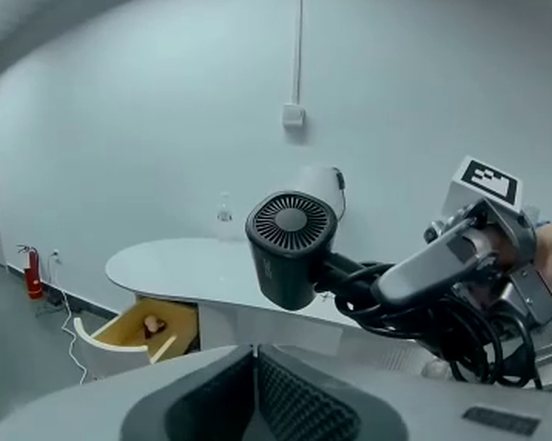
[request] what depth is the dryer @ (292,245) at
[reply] 166 mm
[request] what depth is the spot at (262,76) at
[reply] 955 mm
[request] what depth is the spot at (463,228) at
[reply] 155 mm
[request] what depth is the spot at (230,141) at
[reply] 1020 mm
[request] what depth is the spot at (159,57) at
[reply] 1002 mm
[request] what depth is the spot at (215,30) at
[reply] 945 mm
